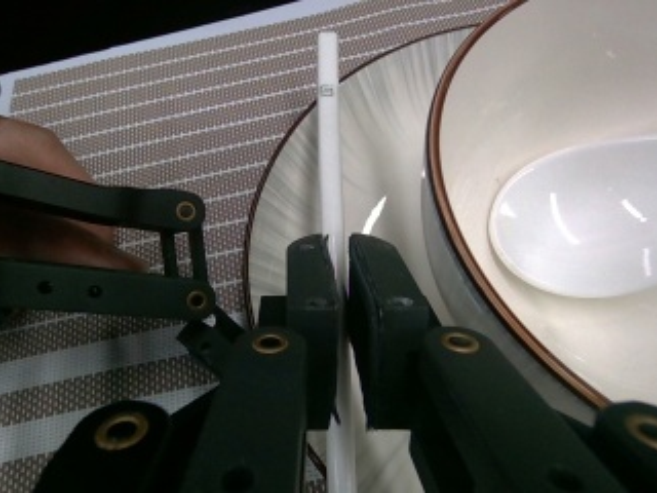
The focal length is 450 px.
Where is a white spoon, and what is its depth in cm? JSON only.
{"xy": [614, 212], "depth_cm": 11.7}
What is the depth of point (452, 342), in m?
0.07
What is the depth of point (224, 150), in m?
0.19
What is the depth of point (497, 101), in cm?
11.3
